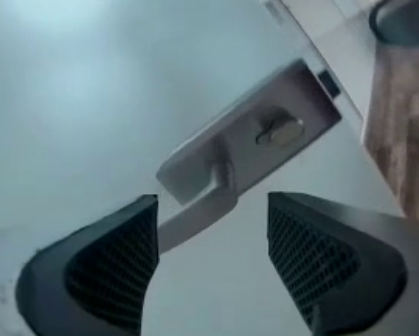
How far from the camera would you say point 187,130 is? Roughly is fine. Tell me briefly.
Answer:
Measured from the camera, point 187,130 is 22 centimetres away.
How far does the camera sit from point 39,100? Roughly is fine. Tell me briefly.
Answer:
The depth of point 39,100 is 21 centimetres.
From the camera's point of view, is point 348,33 more than 100 centimetres away?
Answer:
yes
How much distance separates the camera from point 291,10? Roughly is fine. Tell me briefly.
Answer:
Along the camera's viewing axis, point 291,10 is 130 centimetres out.
Which one is closer up, point 315,61 or point 127,101? Tell me briefly.
Answer:
Of point 315,61 and point 127,101, the lower depth value goes to point 127,101.
